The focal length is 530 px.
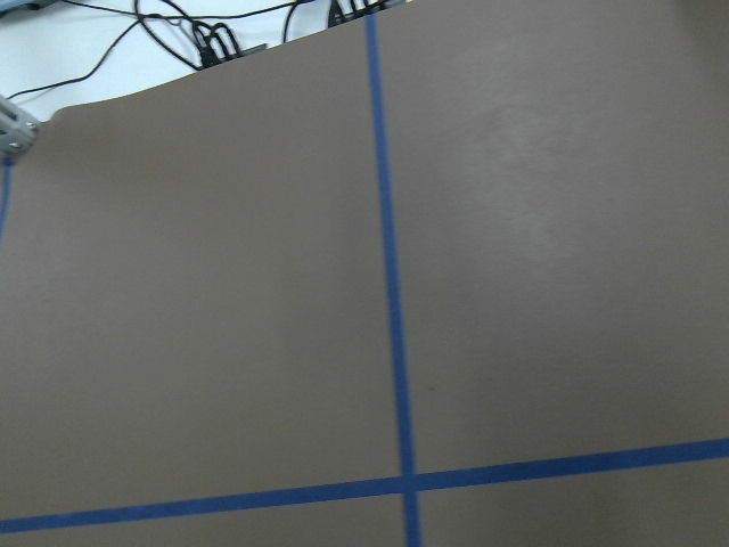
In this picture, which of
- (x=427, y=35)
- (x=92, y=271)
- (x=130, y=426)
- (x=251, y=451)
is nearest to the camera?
(x=251, y=451)

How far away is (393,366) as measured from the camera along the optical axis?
14.46 inches

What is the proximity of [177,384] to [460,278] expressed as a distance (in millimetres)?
237

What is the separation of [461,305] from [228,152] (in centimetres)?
26.2

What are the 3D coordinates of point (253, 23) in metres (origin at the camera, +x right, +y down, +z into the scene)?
(-0.148, -0.330, 0.697)

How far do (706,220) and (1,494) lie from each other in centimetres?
57.2

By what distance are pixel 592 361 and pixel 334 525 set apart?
0.645ft

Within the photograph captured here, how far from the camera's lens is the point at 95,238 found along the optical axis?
49.9 cm

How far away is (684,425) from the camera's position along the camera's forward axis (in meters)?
0.302

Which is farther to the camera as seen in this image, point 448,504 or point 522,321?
point 522,321

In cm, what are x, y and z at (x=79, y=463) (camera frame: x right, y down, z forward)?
(-22.9, 15.4, 42.0)

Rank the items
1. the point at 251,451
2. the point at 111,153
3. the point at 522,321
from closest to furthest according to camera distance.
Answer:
the point at 522,321
the point at 251,451
the point at 111,153

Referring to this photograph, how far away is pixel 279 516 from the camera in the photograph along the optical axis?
1.170 feet

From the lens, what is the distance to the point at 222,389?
0.403 meters

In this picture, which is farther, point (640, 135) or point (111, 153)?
point (111, 153)

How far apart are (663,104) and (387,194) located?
206mm

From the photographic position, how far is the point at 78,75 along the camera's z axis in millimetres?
776

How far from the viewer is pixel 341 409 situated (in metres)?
0.369

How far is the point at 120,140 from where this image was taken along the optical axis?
53.5 cm

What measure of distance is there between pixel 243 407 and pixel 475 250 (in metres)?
0.207

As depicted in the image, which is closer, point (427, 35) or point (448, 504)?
point (448, 504)

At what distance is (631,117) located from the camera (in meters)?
0.374

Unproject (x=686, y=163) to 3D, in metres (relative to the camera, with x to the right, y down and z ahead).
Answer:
(0.215, -0.073, 0.351)
